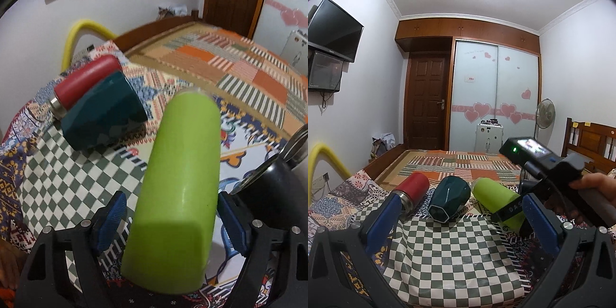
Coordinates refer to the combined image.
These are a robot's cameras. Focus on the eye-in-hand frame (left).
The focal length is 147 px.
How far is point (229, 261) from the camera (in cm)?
11.6
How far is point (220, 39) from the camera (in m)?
0.658
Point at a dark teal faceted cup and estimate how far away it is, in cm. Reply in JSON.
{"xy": [103, 118], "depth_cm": 12.1}
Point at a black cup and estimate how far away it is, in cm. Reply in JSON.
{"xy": [267, 187], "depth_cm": 9.2}
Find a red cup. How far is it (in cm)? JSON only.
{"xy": [87, 83], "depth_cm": 16.2}
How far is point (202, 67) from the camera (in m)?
0.512
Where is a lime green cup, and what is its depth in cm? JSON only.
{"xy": [182, 180], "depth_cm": 8.9}
